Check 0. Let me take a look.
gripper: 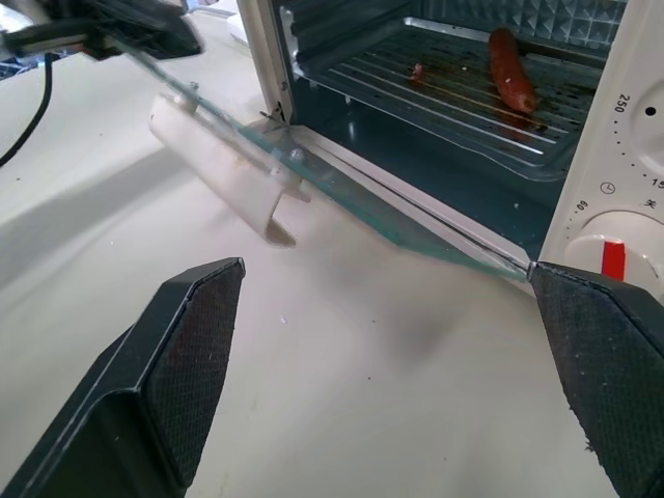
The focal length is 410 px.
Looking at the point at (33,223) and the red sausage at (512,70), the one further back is the point at (33,223).
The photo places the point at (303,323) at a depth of 259 millimetres.
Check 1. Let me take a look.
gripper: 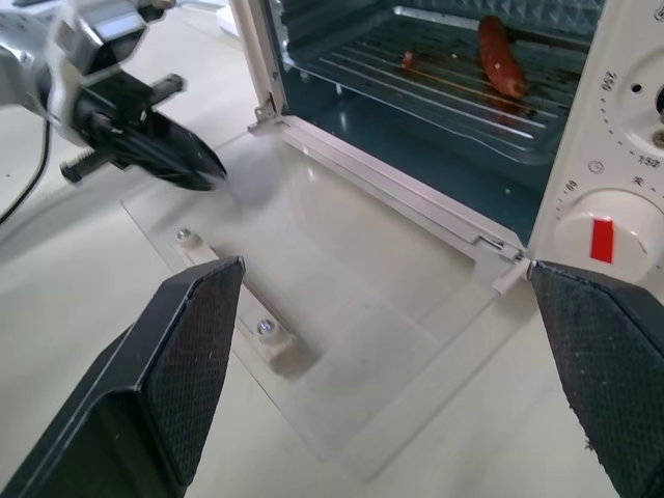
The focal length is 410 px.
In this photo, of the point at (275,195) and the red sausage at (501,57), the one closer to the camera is the red sausage at (501,57).
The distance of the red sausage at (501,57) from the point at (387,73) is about 84 millimetres.
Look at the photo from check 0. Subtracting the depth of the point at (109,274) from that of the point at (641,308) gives -245 millimetres.
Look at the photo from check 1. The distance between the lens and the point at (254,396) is 226 millimetres.
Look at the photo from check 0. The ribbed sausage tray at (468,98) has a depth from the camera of 294 millimetres.
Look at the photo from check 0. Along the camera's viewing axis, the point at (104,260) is 326 millimetres out.
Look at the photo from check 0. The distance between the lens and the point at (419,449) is 199 millimetres.
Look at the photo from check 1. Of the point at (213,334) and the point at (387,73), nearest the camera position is the point at (213,334).
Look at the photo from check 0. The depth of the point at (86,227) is 359 millimetres.
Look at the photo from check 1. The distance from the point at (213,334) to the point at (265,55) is 312 millimetres.
